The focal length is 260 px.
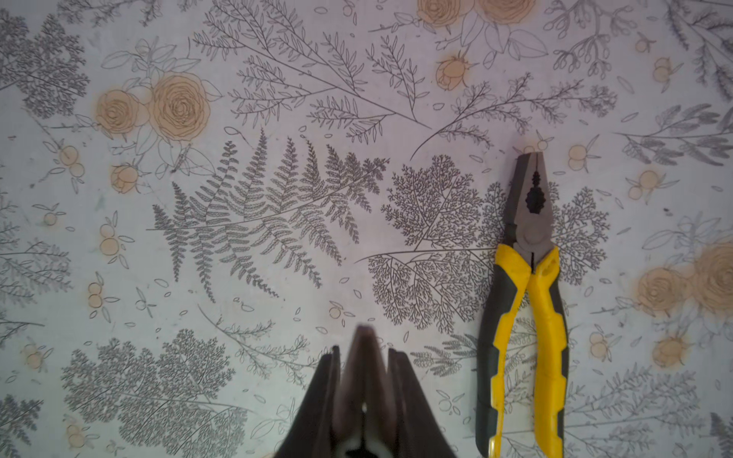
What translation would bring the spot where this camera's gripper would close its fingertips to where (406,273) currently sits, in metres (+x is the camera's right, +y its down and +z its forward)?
(0.029, -0.021, 0.073)

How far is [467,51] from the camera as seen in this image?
15.8 centimetres

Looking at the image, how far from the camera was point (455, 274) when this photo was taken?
168 mm

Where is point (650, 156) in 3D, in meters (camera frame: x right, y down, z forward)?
(0.182, -0.040, 0.162)

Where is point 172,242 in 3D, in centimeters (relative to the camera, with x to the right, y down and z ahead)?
(-12.1, 1.1, 16.6)

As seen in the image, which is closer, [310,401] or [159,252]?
[310,401]

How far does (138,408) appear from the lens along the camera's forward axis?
0.574 feet

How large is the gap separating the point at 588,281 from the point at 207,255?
9.74 inches

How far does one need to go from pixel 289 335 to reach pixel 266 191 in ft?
0.29

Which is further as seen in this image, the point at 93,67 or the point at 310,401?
the point at 93,67

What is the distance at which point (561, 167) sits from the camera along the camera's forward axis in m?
0.16

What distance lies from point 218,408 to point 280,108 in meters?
0.19

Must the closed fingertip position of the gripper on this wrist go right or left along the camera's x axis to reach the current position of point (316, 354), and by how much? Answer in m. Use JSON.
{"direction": "left", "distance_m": 0.030}

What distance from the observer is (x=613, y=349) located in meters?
0.17

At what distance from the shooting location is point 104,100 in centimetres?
15.9

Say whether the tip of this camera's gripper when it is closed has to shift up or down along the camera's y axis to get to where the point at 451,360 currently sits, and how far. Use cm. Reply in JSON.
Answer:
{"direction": "down", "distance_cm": 3.4}

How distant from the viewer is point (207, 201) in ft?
0.54

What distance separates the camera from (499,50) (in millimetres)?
158

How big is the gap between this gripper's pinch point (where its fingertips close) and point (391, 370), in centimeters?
1.8

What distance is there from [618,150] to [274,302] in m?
0.24

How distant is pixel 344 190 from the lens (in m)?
0.16

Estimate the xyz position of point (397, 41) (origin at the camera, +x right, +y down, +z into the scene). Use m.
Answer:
(0.022, -0.104, 0.157)

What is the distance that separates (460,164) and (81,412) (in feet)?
0.97

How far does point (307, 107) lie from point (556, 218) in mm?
171
